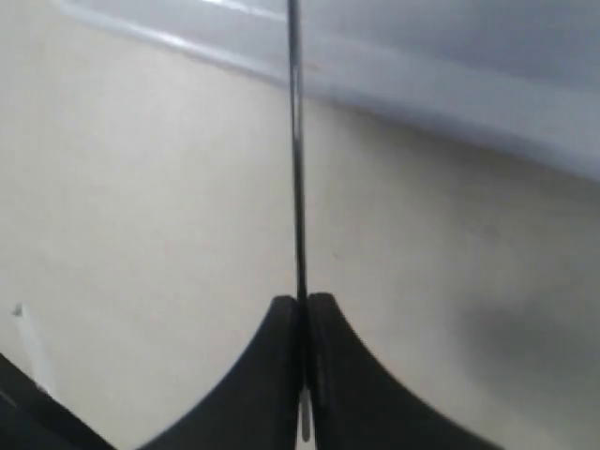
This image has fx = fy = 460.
**what is distance of the spot at column 397, row 156 to the camera
Reply in plain English.**
The depth is 141 millimeters.

**Please tell me whether the spot at column 300, row 250 or the spot at column 51, row 351 is farther from the camera. Reply in plain English.**
It would be the spot at column 51, row 351.

**Tell me how far into the scene the spot at column 88, row 321 sits, measured from the camera. Reply in plain English.**
About 248 millimeters.

**What's the camera-distance offset of the spot at column 135, row 114 beyond the spot at column 178, row 43? Reply in plain English.**
The spot at column 135, row 114 is 29 millimeters farther back.

**How long would a straight line from the spot at column 178, row 43 to the spot at column 51, row 351 be? Reply in plain English.**
That's roughly 209 millimeters.

